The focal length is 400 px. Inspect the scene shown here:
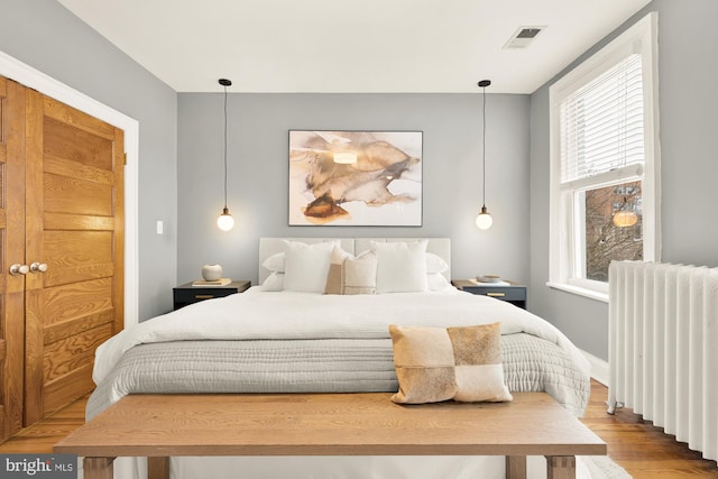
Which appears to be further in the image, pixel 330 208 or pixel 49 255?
pixel 330 208

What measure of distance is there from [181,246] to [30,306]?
1.72m

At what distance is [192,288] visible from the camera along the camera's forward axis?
345cm

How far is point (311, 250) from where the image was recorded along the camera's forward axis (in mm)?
3232

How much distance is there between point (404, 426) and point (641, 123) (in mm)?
2471

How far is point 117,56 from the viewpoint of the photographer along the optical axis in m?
3.03

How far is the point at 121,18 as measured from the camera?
2625 millimetres

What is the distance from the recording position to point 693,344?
71.0 inches

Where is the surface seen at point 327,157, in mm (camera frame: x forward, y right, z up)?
(3930, -313, 801)

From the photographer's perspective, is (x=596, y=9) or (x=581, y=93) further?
(x=581, y=93)

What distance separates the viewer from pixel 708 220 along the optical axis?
2086 millimetres

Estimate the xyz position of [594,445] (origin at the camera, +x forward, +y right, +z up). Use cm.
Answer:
(125, 73, -64)

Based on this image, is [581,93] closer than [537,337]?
No

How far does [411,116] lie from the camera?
3963 millimetres

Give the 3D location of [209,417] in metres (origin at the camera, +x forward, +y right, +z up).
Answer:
(1.43, -0.53, -0.64)

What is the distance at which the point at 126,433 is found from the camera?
1321mm

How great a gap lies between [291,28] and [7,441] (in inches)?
115

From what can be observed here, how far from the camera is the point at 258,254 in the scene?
3.96 metres

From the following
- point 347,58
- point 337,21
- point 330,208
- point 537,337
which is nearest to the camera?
point 537,337

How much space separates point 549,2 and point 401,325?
218cm

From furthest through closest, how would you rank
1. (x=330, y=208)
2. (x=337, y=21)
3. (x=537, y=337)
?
1. (x=330, y=208)
2. (x=337, y=21)
3. (x=537, y=337)

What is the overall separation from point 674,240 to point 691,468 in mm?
1179

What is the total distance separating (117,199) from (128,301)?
2.62 feet
